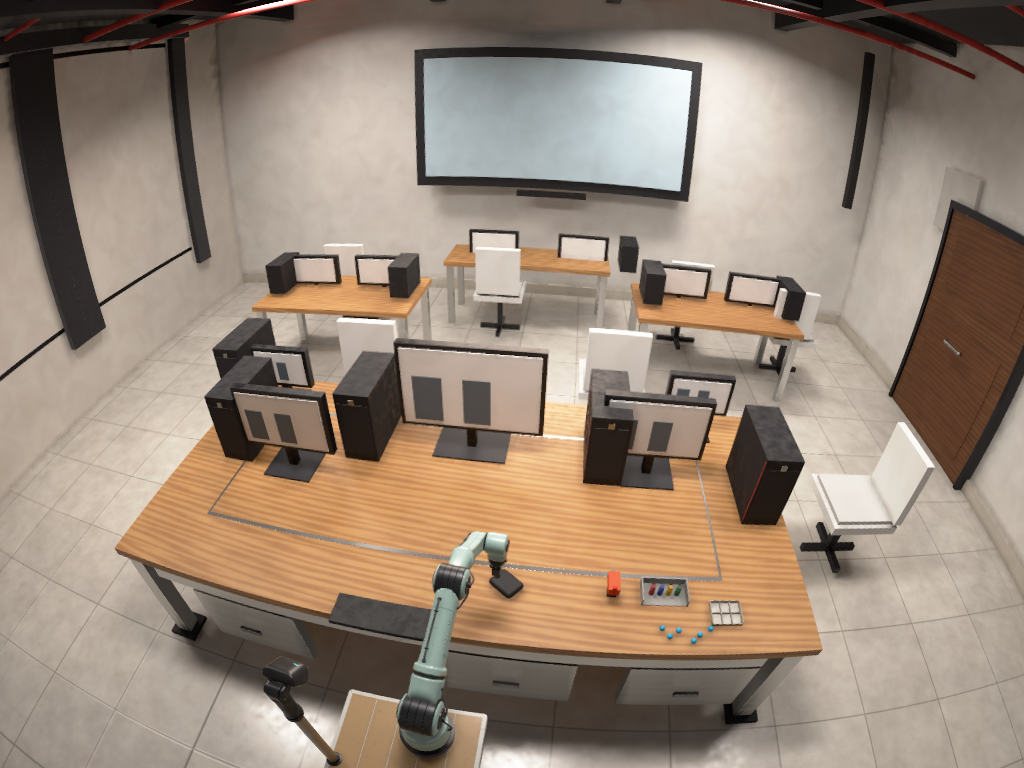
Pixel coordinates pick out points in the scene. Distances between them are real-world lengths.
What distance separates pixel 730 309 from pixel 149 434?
5.636m

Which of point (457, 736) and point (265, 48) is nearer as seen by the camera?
point (457, 736)

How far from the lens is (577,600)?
2048 millimetres

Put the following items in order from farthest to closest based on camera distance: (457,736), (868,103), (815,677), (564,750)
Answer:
(868,103)
(815,677)
(564,750)
(457,736)

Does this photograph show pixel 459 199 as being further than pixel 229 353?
Yes

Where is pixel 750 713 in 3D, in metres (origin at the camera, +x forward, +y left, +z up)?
(2.160, -1.251, -1.728)

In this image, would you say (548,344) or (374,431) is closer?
(374,431)

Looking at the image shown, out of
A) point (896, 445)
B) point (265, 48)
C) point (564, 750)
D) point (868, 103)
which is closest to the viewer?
point (564, 750)

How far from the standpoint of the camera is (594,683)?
7.989ft

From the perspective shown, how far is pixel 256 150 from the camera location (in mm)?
6078

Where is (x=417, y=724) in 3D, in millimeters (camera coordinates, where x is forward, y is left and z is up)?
(1210, 260, -937)

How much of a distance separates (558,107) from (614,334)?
10.396ft

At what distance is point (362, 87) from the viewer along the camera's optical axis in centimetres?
554.6

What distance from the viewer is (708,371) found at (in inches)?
203.62

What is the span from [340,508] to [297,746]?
1.292 meters

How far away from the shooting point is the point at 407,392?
2720 mm

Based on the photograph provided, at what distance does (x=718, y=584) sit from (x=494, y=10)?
19.663 ft

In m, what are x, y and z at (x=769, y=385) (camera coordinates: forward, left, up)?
(4.968, -2.670, -0.016)

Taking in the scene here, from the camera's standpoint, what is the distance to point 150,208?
4.898 meters

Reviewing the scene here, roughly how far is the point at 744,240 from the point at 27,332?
26.432ft

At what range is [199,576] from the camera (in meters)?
2.008

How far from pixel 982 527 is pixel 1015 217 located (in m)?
2.712

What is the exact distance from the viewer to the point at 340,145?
5.978m
